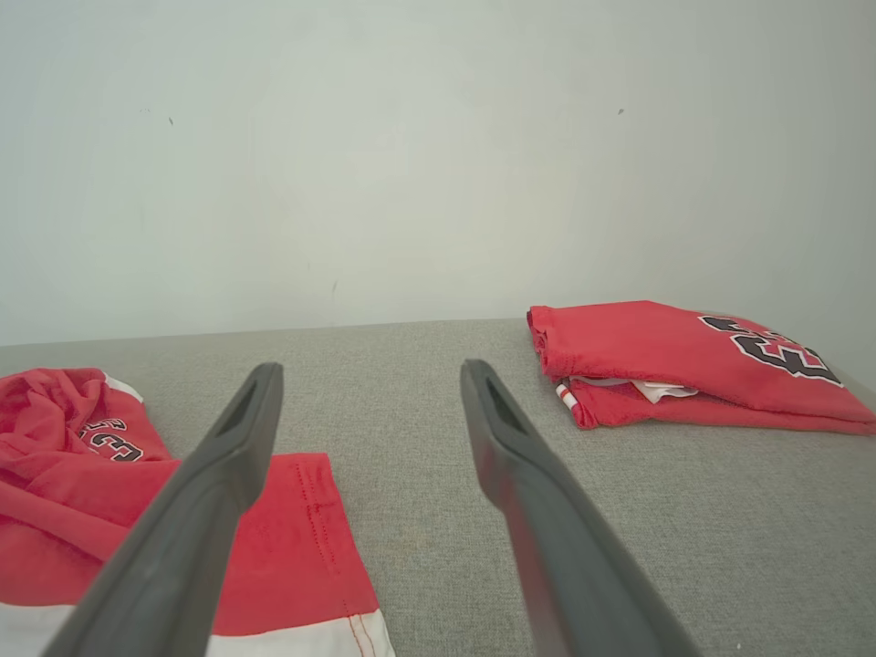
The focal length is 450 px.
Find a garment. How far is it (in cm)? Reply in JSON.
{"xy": [31, 484], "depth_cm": 23.0}
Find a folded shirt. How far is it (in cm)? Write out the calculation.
Position in the image: (671, 365)
Opposite edges: (540, 363), (829, 369)
Apparent span = √((829 - 540)² + (369 - 363)²) = 289 px
Physical span ≈ 21.7 cm
Depth = focal length × physical span / apparent span = 450 × 21.7 / 289 = 33.8 cm
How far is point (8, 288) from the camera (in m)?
0.71
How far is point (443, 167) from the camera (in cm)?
58.0
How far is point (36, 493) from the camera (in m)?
0.23
